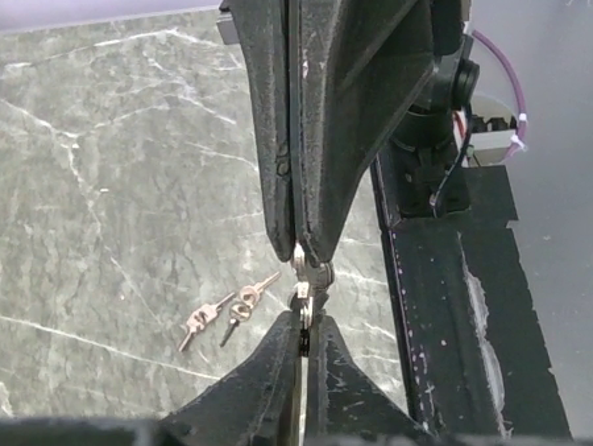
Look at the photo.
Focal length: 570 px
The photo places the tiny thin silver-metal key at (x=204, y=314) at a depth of 0.523 m.
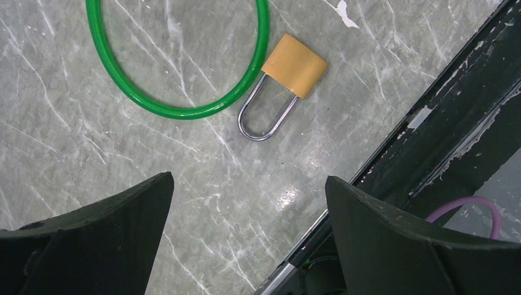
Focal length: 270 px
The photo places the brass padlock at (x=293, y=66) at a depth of 0.270 m.
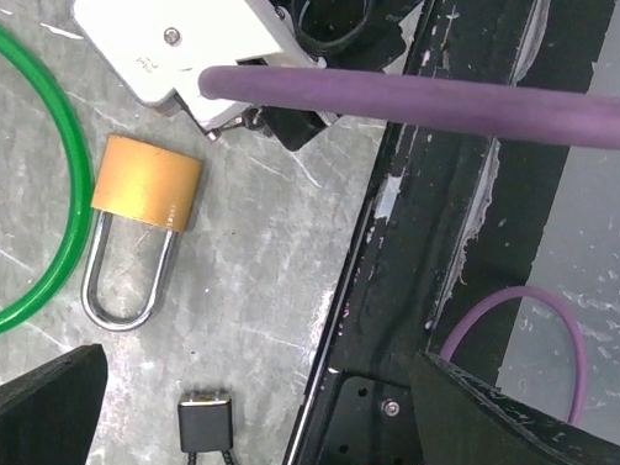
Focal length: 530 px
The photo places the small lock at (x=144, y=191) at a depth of 0.312 m.
